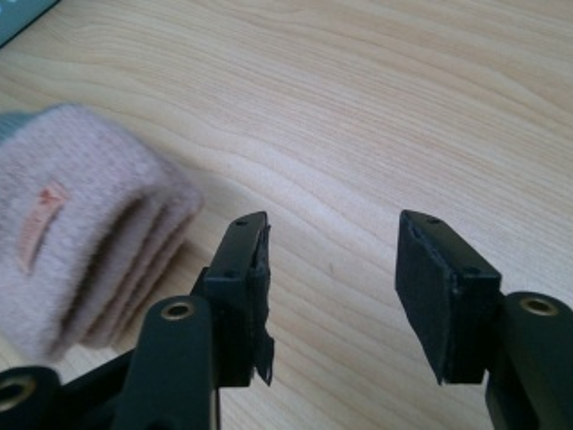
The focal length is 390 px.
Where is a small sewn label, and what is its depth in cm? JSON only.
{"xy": [51, 199], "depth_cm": 13.0}
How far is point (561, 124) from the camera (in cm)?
18.0
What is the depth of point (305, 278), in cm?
16.4
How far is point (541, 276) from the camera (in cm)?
15.0
